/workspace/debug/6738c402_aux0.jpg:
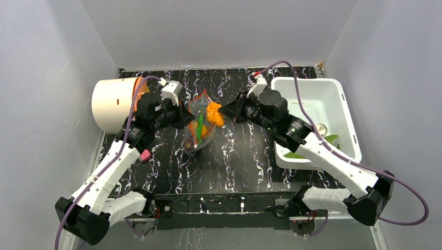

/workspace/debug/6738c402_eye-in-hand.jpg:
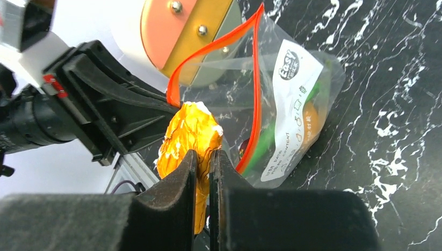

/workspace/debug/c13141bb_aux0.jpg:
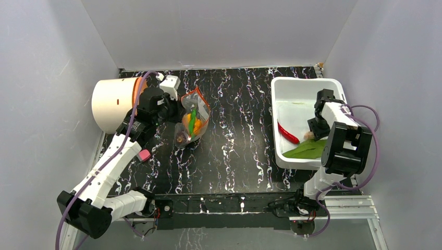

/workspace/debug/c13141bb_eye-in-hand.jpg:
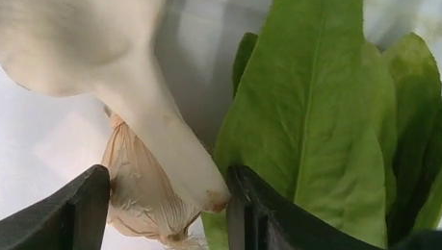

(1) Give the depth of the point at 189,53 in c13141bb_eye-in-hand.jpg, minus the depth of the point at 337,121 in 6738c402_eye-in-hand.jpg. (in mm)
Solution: -228 mm
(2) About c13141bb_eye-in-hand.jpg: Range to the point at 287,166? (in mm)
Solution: 132 mm
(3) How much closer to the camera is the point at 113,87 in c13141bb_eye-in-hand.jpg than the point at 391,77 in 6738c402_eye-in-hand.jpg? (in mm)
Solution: 221 mm
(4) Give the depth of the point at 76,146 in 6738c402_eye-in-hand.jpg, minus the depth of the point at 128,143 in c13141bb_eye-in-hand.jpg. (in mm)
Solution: 515 mm
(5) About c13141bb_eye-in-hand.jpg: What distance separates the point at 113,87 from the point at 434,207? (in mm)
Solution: 111 mm
